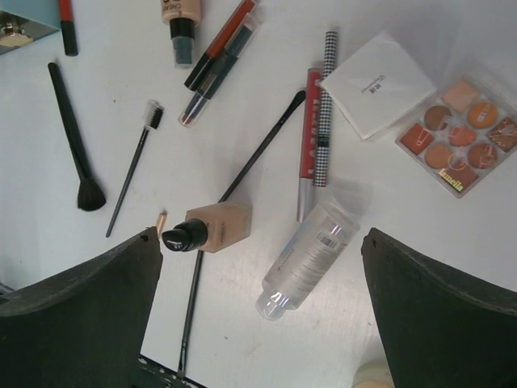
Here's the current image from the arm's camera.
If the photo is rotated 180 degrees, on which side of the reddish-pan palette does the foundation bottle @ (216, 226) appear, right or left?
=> Right
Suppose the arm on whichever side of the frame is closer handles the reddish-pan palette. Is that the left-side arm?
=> No
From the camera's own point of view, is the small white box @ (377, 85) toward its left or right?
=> Right
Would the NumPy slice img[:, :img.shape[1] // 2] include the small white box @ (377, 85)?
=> No
